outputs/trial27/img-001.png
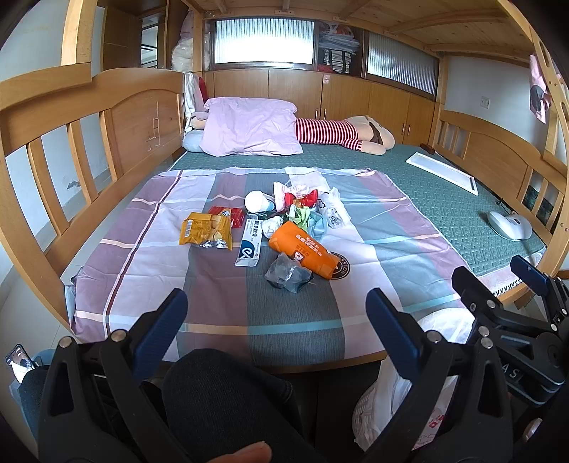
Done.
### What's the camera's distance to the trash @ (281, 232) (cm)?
43.0

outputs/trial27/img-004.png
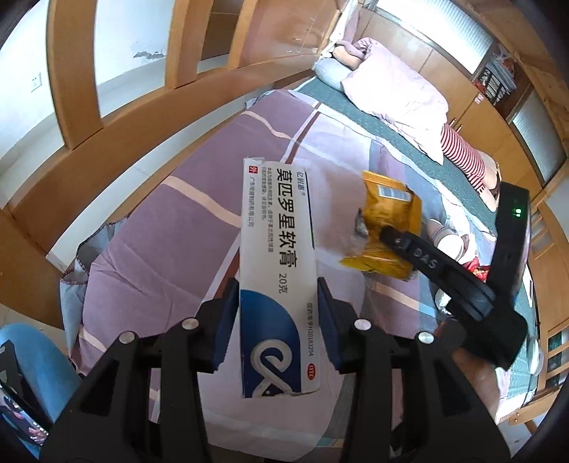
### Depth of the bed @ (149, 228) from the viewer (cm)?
19.1

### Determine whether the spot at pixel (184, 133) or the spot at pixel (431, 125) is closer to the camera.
spot at pixel (184, 133)

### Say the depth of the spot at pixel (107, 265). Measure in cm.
15.3

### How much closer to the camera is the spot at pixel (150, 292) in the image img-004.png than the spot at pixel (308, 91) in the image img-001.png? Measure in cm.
114.2

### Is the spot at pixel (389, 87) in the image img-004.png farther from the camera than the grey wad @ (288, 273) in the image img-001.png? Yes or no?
Yes.

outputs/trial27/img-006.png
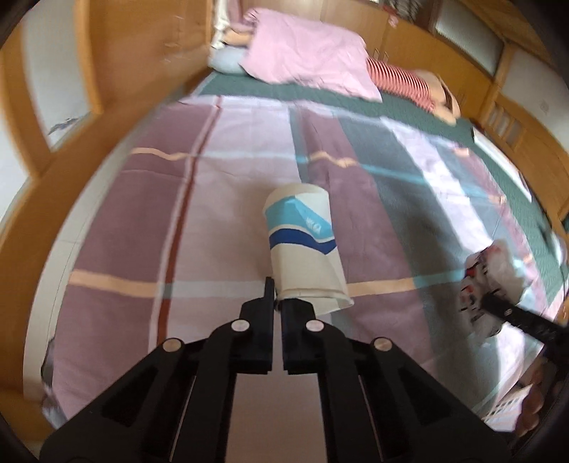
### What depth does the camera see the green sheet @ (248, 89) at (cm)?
51.1

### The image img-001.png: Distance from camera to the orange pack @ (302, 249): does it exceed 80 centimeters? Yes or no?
No.

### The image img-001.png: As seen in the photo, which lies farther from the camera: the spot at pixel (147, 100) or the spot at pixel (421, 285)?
spot at pixel (147, 100)

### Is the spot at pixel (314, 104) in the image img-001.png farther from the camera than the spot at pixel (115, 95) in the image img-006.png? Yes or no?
Yes.

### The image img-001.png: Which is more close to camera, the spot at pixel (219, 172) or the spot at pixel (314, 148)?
spot at pixel (219, 172)

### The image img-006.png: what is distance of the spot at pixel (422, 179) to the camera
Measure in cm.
34.2

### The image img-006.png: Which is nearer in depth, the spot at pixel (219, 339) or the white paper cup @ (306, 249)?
spot at pixel (219, 339)

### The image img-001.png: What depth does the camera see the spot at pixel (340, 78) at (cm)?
124.4

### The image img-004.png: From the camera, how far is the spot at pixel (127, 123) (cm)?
16.1

